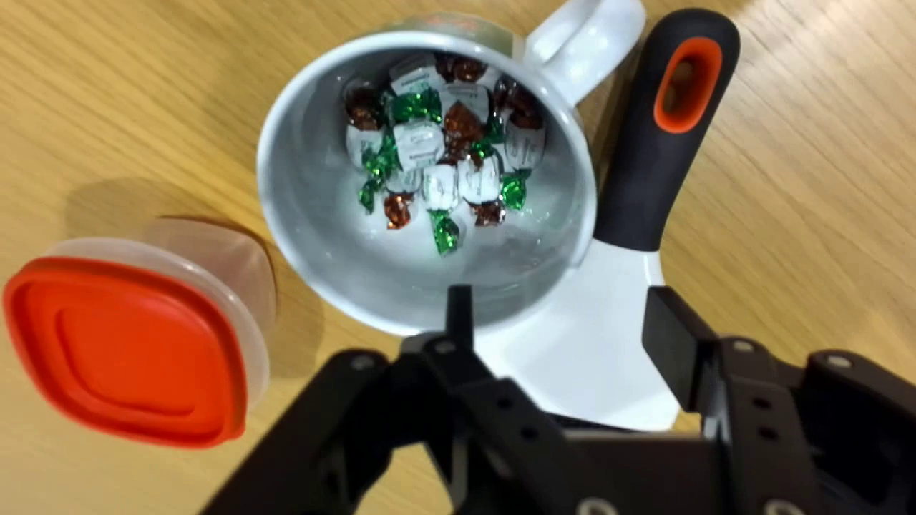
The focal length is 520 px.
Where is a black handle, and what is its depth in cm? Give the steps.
Location: (655, 157)
Opposite edges: (622, 114), (701, 141)
Apparent span = sqrt((701 - 622)^2 + (141 - 114)^2) = 83 px
Real span: about 3.5 cm
Distance from the camera = focal length * real span / apparent span = 520 * 3.5 / 83 = 21.9 cm
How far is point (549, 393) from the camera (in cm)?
31.4
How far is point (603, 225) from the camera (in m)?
0.249
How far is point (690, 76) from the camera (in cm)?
21.6
